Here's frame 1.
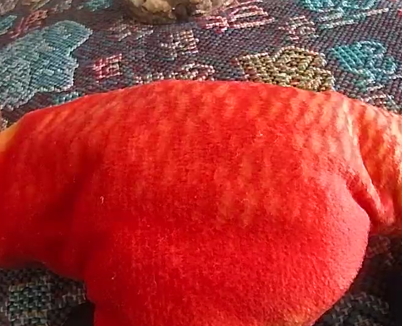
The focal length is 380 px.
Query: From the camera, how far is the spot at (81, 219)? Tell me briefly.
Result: I'd estimate 8.2 centimetres.
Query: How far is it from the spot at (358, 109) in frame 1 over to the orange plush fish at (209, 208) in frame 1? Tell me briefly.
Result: Roughly 4.9 centimetres.
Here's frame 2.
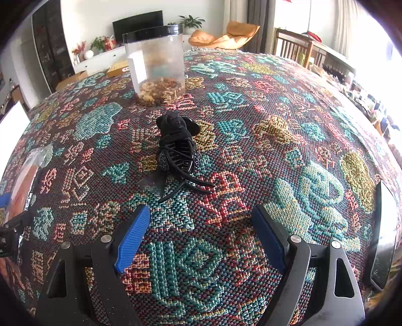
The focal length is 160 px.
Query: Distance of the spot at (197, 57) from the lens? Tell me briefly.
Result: Looks like 39.7 centimetres.
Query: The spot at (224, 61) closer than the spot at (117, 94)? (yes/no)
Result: no
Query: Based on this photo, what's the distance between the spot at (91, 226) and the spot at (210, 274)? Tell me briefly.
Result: That's roughly 11.1 centimetres.
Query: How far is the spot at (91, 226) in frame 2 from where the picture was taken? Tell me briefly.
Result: That's 10.9 centimetres.
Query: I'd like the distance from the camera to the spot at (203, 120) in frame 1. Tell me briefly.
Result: Maybe 8.6 centimetres.
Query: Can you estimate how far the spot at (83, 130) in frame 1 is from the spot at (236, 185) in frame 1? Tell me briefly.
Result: About 4.2 centimetres.
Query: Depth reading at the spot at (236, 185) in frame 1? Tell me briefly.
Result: It's roughly 7.6 centimetres from the lens.
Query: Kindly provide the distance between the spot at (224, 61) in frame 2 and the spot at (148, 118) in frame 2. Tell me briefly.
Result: About 32.5 centimetres apart.
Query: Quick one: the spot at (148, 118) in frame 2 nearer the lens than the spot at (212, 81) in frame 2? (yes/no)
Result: yes
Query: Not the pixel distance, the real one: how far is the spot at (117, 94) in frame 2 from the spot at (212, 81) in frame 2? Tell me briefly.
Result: About 19.2 centimetres, straight-line.
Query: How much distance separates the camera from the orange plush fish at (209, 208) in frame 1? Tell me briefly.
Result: 7.5 centimetres.
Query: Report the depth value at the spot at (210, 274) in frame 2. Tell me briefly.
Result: Approximately 9.0 centimetres.
